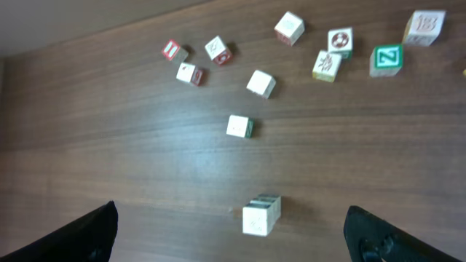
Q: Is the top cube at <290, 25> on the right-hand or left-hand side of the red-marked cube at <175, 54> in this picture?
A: Right.
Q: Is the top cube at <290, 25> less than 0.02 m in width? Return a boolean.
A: False
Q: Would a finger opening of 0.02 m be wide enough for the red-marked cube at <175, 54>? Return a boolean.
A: False
